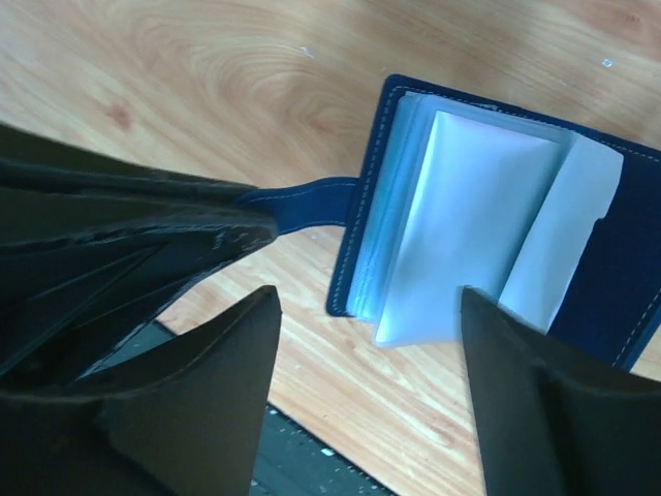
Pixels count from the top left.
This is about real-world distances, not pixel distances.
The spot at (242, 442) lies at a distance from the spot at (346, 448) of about 19 cm.
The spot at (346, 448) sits 27 cm from the camera.
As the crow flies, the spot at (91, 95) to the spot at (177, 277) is 19 cm.
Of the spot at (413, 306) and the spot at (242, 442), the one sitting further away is the spot at (413, 306).
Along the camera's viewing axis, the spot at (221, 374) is 9 cm out.
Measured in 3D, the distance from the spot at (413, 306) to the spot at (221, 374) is 9 cm.
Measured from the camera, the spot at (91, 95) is 27 cm away.
